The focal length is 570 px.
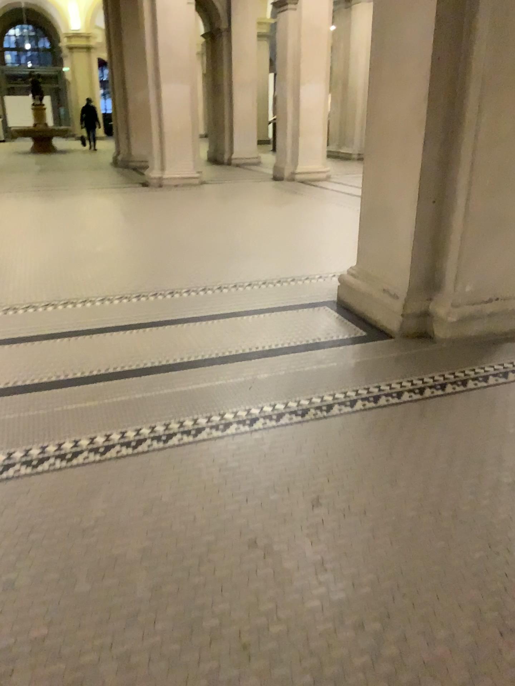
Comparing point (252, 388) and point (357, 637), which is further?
point (252, 388)

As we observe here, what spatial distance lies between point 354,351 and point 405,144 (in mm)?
1221

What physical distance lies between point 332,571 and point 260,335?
197 cm

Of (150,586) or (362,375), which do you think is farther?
(362,375)

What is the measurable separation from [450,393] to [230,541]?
1457mm

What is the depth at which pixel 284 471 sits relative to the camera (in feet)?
7.05

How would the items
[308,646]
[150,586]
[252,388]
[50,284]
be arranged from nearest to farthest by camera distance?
[308,646], [150,586], [252,388], [50,284]

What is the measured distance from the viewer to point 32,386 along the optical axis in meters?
2.83

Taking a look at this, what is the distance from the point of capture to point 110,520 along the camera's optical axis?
189 cm

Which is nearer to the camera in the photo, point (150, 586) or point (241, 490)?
point (150, 586)

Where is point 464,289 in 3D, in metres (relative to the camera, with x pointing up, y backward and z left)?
(0.27, -3.31, -1.21)

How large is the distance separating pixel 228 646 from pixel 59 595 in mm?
505

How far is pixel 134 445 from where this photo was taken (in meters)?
2.34

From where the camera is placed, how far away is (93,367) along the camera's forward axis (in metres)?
3.04

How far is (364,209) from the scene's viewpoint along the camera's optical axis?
12.0 ft

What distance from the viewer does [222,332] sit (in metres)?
3.55

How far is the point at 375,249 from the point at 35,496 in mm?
2536

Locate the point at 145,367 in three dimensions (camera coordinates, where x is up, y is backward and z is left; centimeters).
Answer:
(-17, -304, 59)

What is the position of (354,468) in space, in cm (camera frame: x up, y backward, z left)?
(-51, -217, -37)

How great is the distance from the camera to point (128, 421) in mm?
2520

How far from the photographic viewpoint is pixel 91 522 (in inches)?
73.9

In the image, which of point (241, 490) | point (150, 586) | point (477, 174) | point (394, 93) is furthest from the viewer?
point (394, 93)

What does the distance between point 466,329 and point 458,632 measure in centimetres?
213
